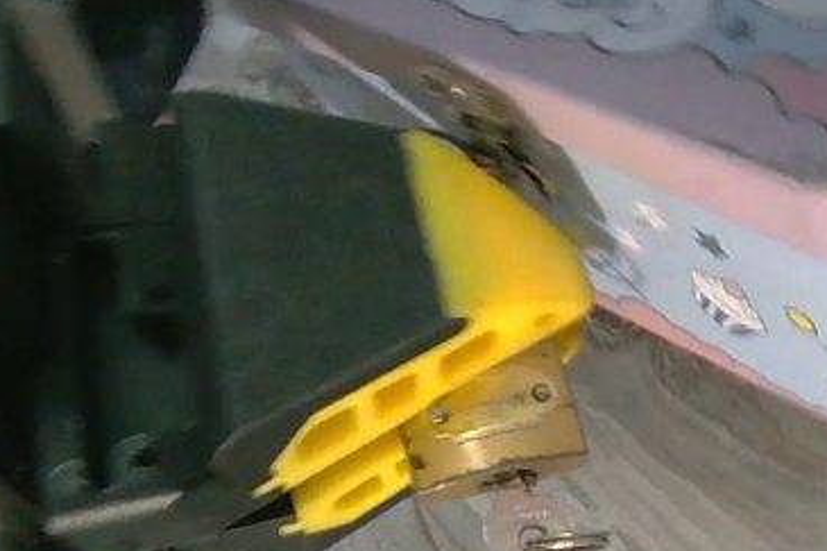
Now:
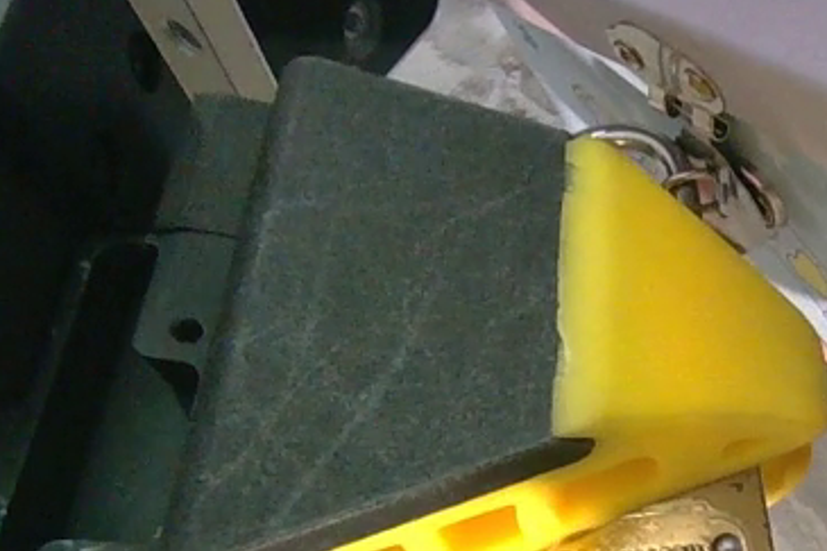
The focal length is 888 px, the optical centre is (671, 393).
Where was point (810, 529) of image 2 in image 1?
[606, 427]
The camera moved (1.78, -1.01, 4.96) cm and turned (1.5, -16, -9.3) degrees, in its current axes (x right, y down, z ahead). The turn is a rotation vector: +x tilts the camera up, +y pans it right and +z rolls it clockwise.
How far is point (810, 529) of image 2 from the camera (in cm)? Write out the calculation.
In image 1: (606, 427)
Lens distortion: small
Without the rotation = (606, 427) rotated by (-1.5, 16, 9.3) degrees = (849, 460)
Disparity in y = 460 - 529 = -69 px
Pixels from centre = 460 - 393 = 67 px
Depth = (focal length * move down - pixels from centre * move ahead) / disparity = (888 * (-1.01) - 67 * 4.96) / (-69) = (-896.88 - 332.32) / (-69) = -1229.2 / (-69) = 17.8 cm
